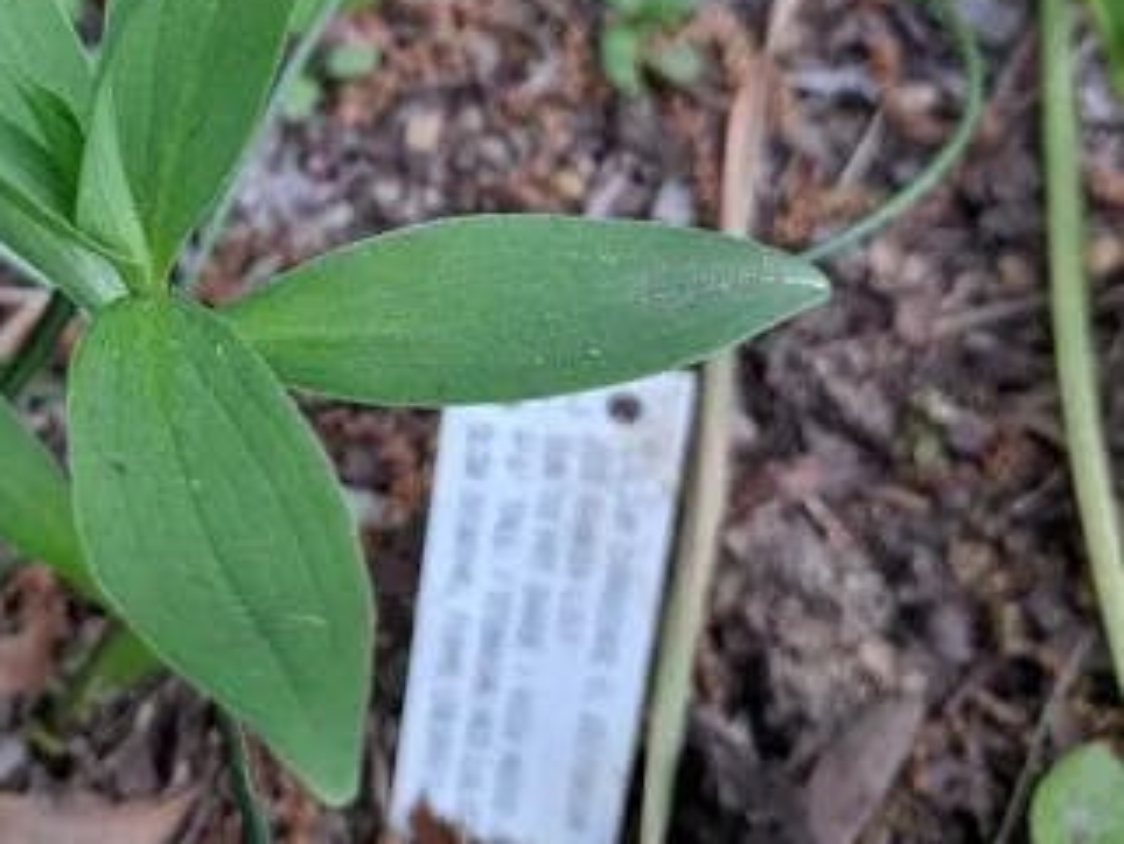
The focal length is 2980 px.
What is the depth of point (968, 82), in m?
0.48
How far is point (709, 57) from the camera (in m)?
0.49
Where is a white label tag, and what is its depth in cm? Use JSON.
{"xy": [540, 618], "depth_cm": 42.8}
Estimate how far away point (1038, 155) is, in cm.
47.3
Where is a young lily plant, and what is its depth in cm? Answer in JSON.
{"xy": [131, 201], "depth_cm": 33.7}
